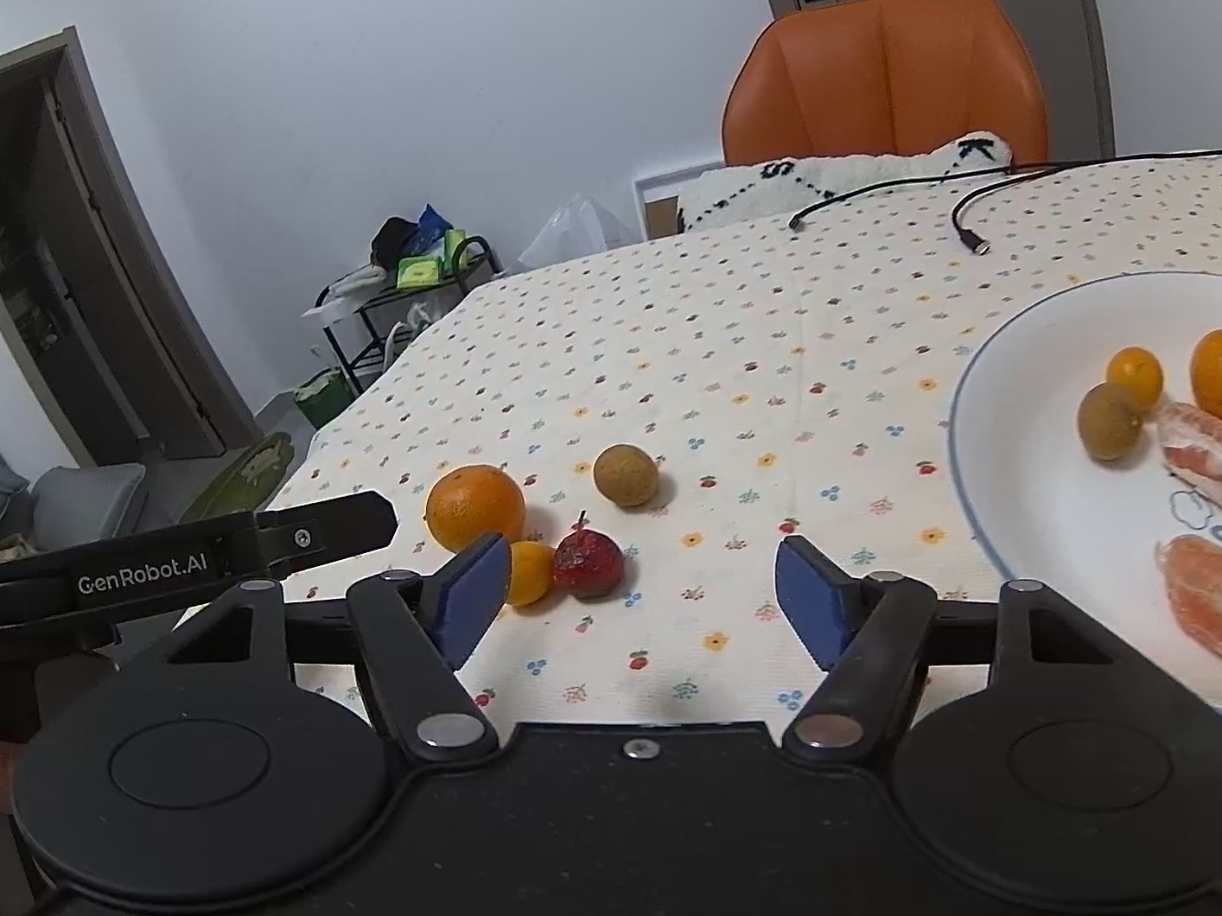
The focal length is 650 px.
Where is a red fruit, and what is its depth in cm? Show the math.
Pixel: (587, 566)
Edge pixels: (560, 542), (616, 587)
Span in the image = sqrt((616 - 560)**2 + (587 - 542)**2) = 72 px
True span ~ 2.6 cm
Depth = focal length * true span / span in the image = 650 * 2.6 / 72 = 23.5 cm
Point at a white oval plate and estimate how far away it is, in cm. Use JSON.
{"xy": [1053, 515], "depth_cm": 17.7}
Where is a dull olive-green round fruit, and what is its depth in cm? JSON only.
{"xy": [1110, 417], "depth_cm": 17.7}
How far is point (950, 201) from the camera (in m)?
0.436
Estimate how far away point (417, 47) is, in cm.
164.5
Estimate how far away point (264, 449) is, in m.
2.395
